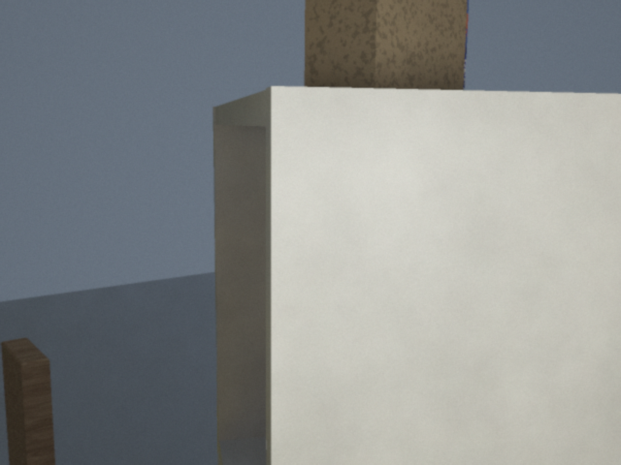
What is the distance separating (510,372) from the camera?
0.308 m

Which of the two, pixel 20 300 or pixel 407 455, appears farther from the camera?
pixel 20 300

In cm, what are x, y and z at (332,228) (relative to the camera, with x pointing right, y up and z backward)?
(0.9, 0.2, -27.9)

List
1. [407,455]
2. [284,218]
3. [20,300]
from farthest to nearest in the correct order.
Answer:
[20,300]
[407,455]
[284,218]

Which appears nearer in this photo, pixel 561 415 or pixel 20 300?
pixel 561 415

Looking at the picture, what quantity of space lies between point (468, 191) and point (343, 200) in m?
0.056

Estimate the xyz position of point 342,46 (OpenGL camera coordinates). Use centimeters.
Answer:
(1.8, 10.5, -37.6)

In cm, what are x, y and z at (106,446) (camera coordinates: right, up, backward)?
(-79.1, -82.9, -258.5)

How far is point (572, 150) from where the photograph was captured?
0.297 metres

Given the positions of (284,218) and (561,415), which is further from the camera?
(561,415)

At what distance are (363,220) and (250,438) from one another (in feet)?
1.342

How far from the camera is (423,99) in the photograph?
27.8 centimetres

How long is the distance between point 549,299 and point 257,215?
335 mm

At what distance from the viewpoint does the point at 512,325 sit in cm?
30.4

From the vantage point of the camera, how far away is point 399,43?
0.379m

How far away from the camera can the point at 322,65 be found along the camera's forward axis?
38.6 centimetres

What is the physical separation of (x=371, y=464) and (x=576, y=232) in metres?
0.140

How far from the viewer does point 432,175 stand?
0.285m

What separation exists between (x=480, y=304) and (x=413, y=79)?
0.514 ft

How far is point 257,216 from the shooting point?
1.962 ft

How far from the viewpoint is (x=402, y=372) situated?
296 millimetres

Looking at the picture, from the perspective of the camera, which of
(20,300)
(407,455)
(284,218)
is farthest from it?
(20,300)
